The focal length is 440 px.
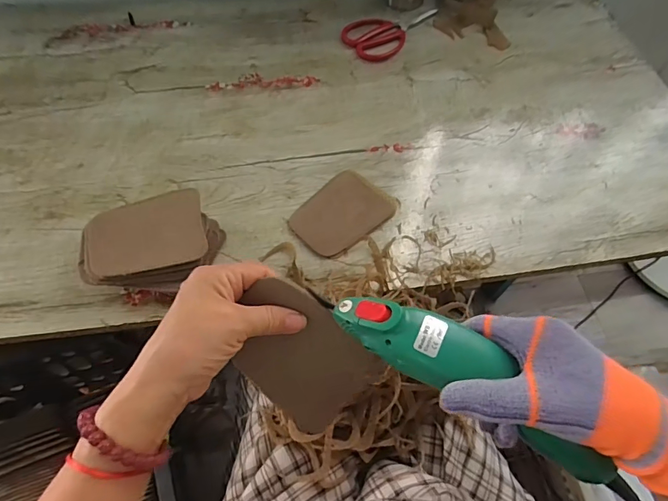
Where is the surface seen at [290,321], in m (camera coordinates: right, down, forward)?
(-0.031, 0.051, 0.313)

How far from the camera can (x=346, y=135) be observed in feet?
2.097

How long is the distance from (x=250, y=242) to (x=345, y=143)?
8.28 inches

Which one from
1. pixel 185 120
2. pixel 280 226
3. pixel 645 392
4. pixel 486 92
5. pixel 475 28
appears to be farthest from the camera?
pixel 475 28

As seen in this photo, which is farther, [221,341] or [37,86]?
[37,86]

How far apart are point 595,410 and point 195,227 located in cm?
37.9

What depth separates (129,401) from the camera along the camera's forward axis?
25.3cm

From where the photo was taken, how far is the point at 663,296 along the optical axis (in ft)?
3.673

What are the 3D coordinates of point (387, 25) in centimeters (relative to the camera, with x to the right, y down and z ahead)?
(9.4, -39.4, 76.4)

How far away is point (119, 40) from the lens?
0.727 metres

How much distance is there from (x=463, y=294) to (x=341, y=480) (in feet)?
2.558

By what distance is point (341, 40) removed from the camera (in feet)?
2.461

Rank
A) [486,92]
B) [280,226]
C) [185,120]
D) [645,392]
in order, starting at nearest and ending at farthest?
[645,392] → [280,226] → [185,120] → [486,92]

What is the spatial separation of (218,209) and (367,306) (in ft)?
1.073

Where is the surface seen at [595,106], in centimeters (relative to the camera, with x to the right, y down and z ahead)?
(41.6, -22.9, 69.4)

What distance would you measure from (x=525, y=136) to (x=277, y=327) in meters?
0.526

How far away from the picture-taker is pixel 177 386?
0.263 meters

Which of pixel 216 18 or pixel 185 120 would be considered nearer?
pixel 185 120

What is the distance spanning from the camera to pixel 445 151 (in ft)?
2.069

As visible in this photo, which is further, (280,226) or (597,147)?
(597,147)

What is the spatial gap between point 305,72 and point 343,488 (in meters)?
0.592

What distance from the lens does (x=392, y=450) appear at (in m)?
0.454

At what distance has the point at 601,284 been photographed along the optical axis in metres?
1.133
